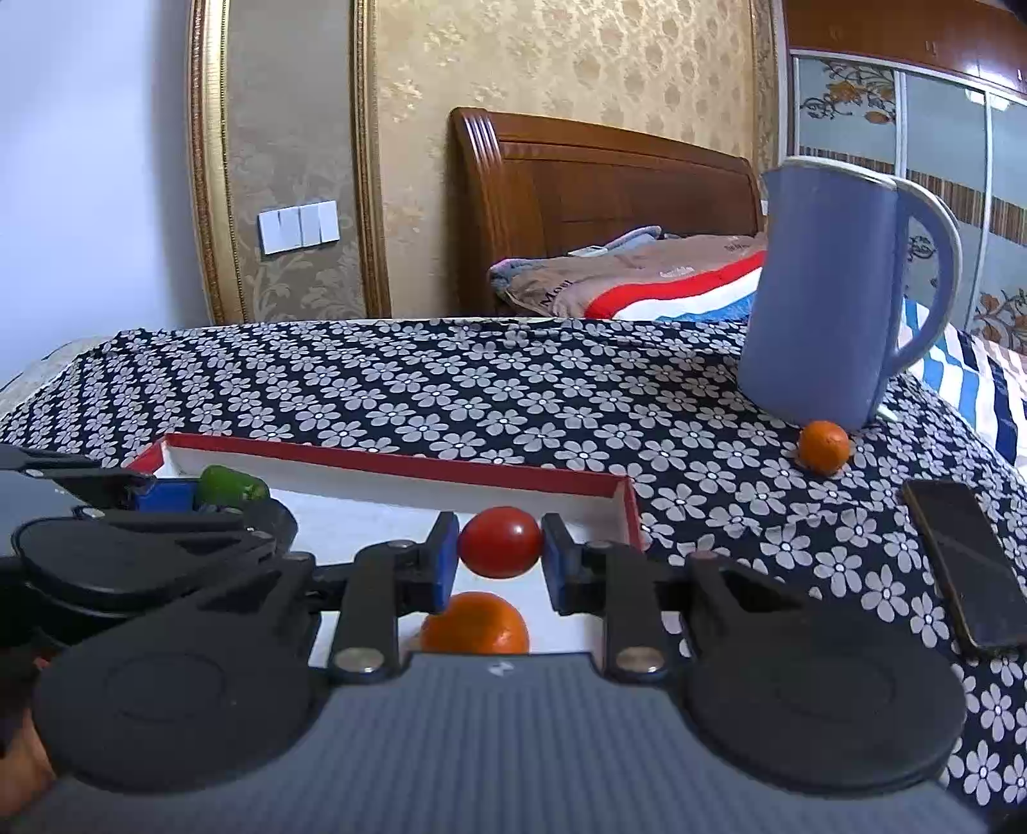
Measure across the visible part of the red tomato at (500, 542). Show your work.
True size: about 2.1 cm
Edge pixels: (500, 506), (500, 579)
Apparent size = 579 - 506 = 73 px
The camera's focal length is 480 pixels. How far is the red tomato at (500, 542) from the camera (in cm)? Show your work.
Depth = focal length * true size / apparent size = 480 * 2.1 / 73 = 13.8 cm
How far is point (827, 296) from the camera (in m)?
0.326
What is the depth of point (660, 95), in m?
1.530
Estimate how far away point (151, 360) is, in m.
0.499
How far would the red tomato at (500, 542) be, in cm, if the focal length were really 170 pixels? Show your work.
Depth = focal length * true size / apparent size = 170 * 2.1 / 73 = 4.9 cm
